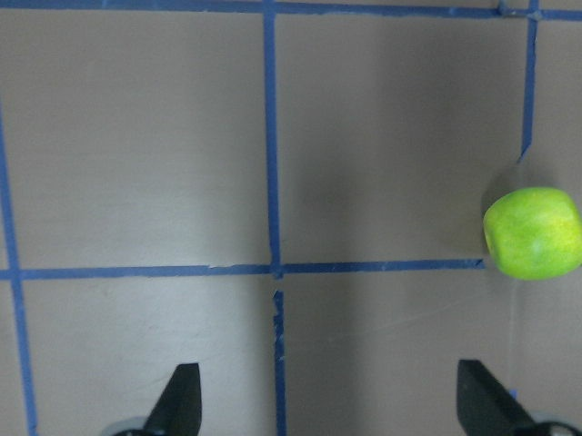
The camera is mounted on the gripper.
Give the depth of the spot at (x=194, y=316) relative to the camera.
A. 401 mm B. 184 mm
A
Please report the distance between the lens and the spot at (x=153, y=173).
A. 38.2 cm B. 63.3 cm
A
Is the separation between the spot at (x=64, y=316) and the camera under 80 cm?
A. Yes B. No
A
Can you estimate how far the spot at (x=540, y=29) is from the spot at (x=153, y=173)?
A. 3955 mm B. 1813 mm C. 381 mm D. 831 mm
C
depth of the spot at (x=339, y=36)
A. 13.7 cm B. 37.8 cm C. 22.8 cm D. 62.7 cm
B
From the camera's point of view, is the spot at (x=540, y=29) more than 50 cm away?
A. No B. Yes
A
